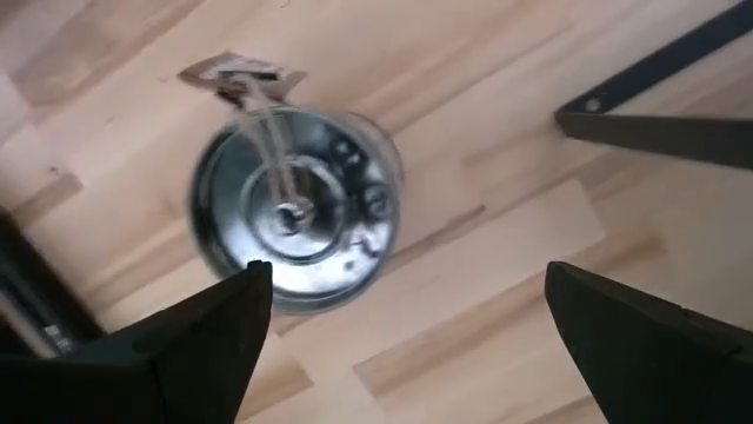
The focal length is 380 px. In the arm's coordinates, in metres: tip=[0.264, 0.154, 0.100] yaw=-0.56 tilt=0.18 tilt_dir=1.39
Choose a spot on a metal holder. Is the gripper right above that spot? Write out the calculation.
Metal holder: at (697, 139)
Spot straight below the gripper: (410, 212)
Offset right in the image ≈ 0.080 m
Offset up in the image ≈ 0.040 m
Image right, in the arm's axes = (cos(yaw), sin(yaw)) = (cos(-0.56), sin(-0.56)) = (0.847, -0.531)
Image up, in the arm's axes = (-sin(yaw), cos(yaw)) = (0.531, 0.847)
Move = offset right * image right + offset up * image up = 0.080 * (0.847, -0.531) + 0.040 * (0.531, 0.847) = (0.089, -0.009) m
Target = tip + move = (0.264, 0.154) + (0.089, -0.009) = (0.353, 0.145) m
Length of the move = sqrt(0.089^2 + (-0.009)^2) = 0.089 m
Lined up (within 0.02 m)? 0.089 >= 0.02, so no
